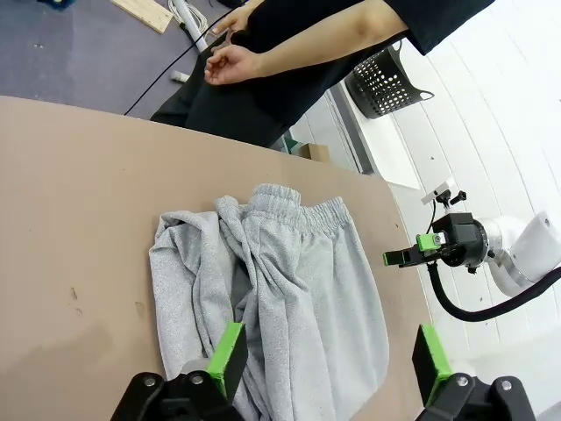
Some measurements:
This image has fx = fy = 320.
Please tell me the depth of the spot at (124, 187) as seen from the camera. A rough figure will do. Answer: Approximately 261 millimeters
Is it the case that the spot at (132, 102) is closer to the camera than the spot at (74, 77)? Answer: No
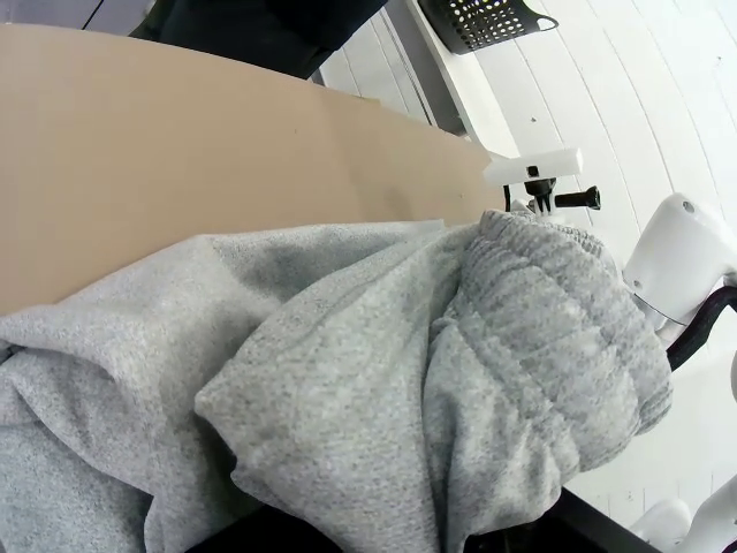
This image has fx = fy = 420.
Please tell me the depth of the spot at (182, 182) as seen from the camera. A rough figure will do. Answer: Approximately 159 millimeters
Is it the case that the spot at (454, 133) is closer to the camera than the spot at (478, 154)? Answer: No
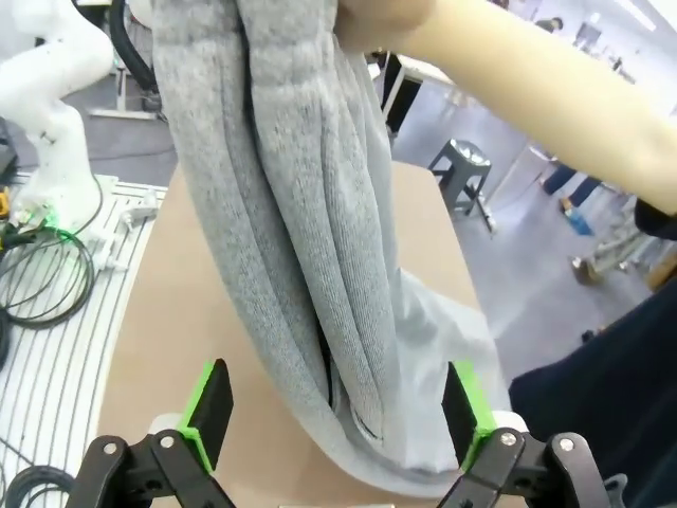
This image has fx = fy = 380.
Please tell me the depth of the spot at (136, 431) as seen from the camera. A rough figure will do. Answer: Approximately 381 millimeters
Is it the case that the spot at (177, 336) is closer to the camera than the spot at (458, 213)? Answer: Yes
